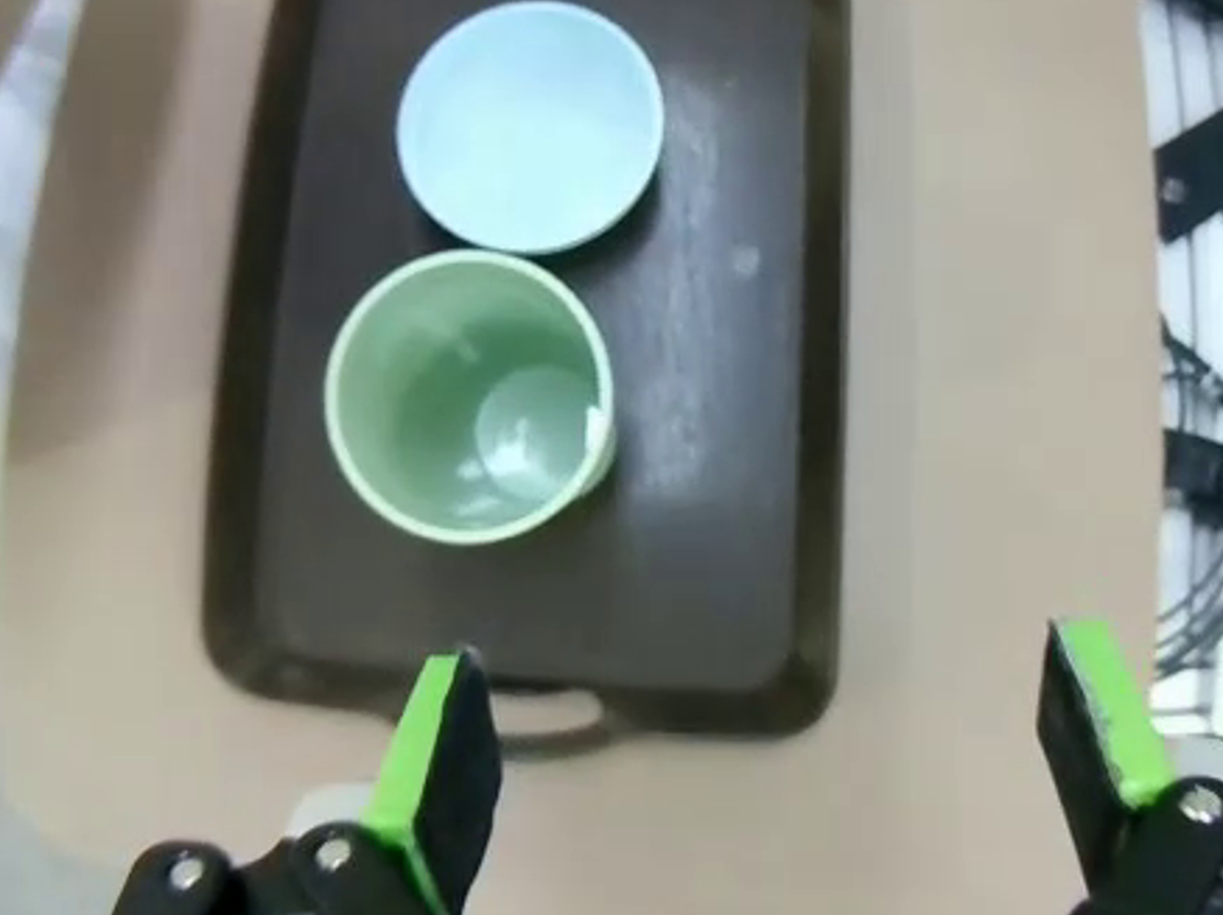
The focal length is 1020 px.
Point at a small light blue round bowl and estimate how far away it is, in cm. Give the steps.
Pixel: (530, 118)
Edges: (396, 127), (661, 127)
Apparent size = 661 - 396 = 265 px
Real size: about 11.5 cm
Depth = focal length * real size / apparent size = 1020 * 11.5 / 265 = 44.3 cm
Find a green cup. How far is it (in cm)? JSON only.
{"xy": [454, 314], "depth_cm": 34.1}
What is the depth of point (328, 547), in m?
0.444
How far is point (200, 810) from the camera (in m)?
0.420
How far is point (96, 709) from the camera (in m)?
0.430
